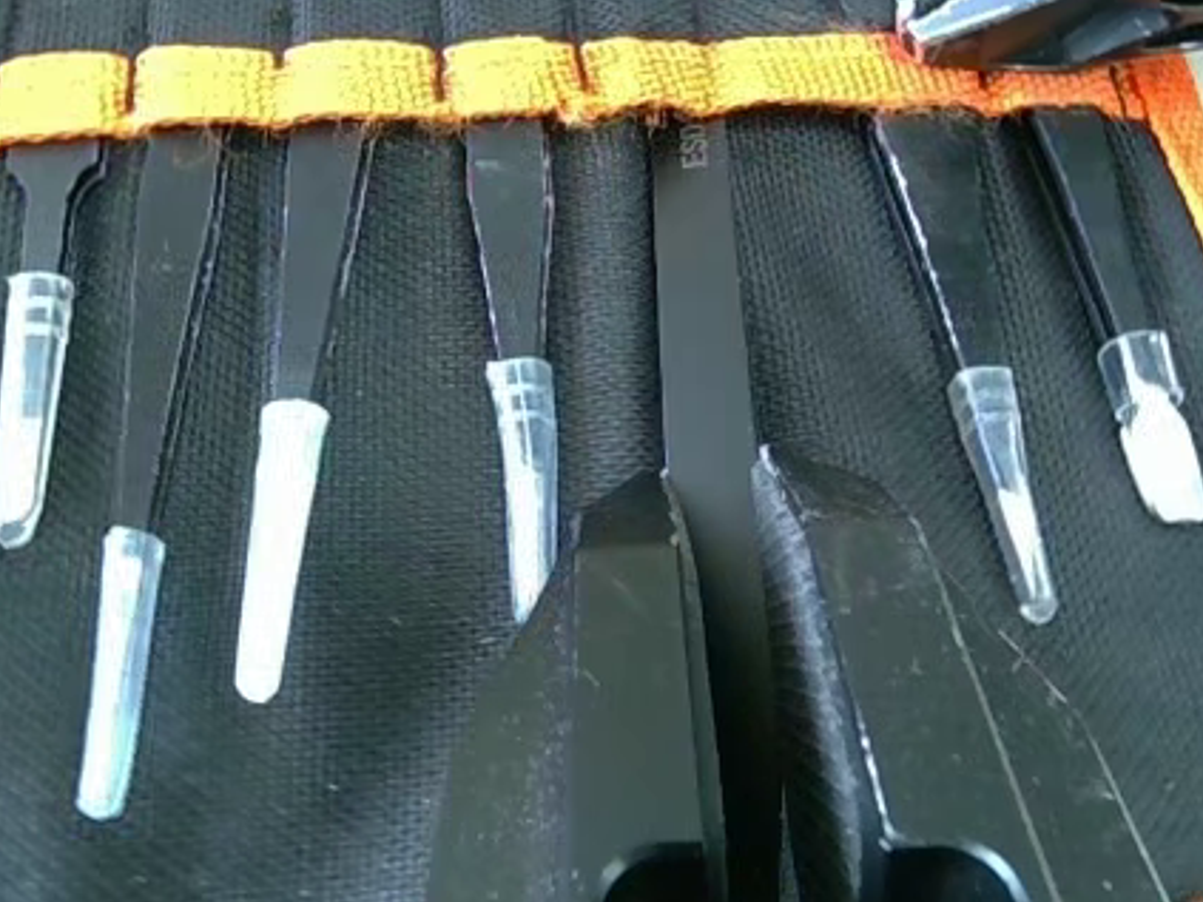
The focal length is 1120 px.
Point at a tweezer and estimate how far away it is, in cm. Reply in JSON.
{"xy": [937, 197], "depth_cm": 12.3}
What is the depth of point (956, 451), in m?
0.114
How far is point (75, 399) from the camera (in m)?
0.108
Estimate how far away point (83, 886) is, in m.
0.091
